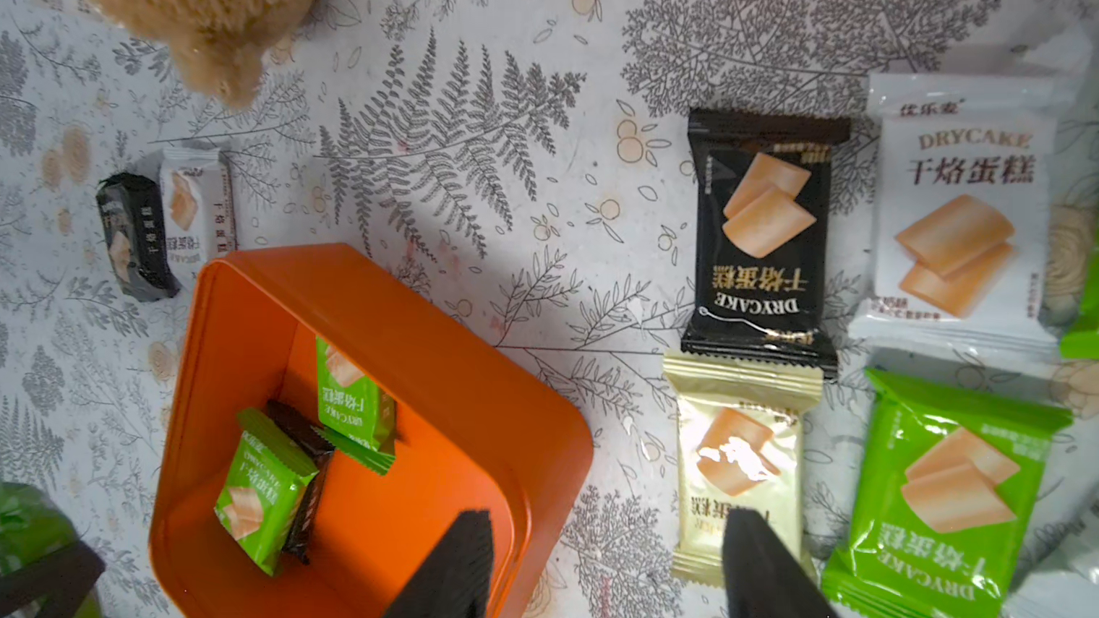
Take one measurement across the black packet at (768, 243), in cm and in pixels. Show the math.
Physical size: about 4.2 cm
Opposite edges: (697, 240), (826, 247)
Size in pixels = sqrt((826 - 697)^2 + (247 - 240)^2) = 129 px
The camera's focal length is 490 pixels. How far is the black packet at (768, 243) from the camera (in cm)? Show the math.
Distance from the camera = focal length * physical size / size in pixels = 490 * 4.2 / 129 = 16.0 cm
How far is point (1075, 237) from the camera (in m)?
0.145
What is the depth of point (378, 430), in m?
0.241
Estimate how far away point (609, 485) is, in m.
0.214
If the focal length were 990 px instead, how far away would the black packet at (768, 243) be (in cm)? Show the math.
Distance from the camera = focal length * physical size / size in pixels = 990 * 4.2 / 129 = 32.2 cm
